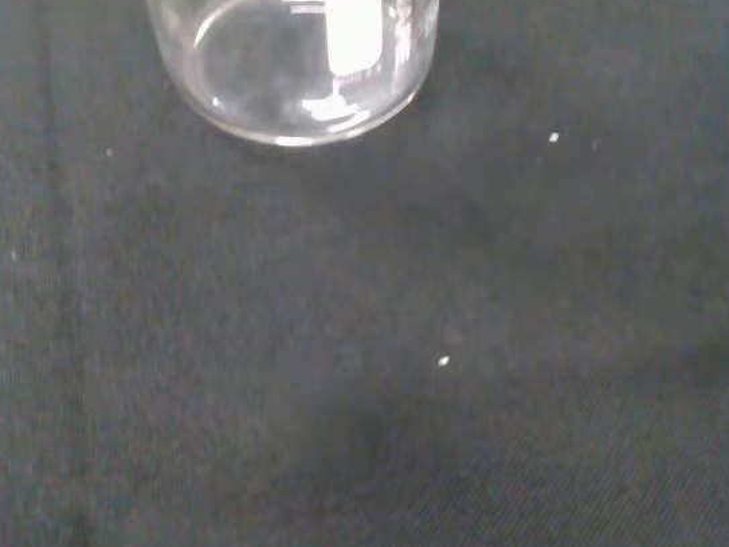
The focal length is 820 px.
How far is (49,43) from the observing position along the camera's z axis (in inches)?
8.04

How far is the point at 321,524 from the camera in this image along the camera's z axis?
0.458 feet

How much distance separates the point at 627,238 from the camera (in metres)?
0.173

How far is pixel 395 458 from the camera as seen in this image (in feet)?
0.479

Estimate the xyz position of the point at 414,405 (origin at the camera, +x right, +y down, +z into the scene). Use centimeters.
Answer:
(0.9, 2.4, 15.2)

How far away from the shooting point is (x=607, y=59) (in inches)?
8.02

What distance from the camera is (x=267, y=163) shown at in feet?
0.603

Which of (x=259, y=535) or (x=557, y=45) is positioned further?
(x=557, y=45)

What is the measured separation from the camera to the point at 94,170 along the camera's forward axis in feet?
0.597

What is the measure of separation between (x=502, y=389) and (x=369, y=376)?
0.025 meters

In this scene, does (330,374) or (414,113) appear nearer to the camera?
(330,374)

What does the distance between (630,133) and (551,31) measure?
3.8 cm

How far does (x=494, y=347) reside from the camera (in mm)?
159

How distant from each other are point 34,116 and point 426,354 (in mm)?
107

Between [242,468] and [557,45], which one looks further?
[557,45]

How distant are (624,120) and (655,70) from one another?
0.065 ft

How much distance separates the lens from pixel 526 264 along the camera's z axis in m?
0.170

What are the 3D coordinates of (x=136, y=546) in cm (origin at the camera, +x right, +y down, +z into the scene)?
(-3.8, 4.5, 13.8)

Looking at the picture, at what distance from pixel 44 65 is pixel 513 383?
0.441 ft

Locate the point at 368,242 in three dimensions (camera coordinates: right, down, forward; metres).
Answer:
(0.001, -0.007, 0.172)

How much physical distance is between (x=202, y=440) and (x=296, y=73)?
7.9 centimetres
